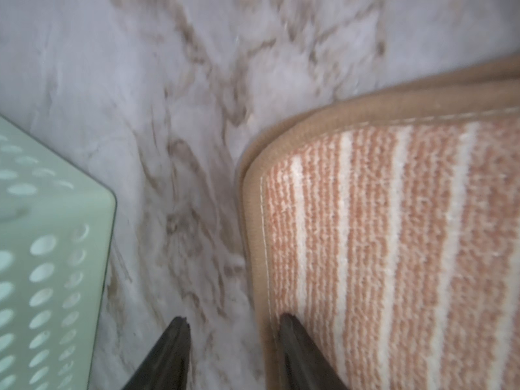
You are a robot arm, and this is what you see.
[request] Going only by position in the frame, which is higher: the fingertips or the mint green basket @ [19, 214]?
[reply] the mint green basket @ [19, 214]
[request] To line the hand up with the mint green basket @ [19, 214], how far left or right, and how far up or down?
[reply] 80 millimetres left / 47 millimetres up
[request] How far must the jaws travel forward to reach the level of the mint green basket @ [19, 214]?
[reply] 7 millimetres
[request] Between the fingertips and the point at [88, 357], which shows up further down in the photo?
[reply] the point at [88, 357]
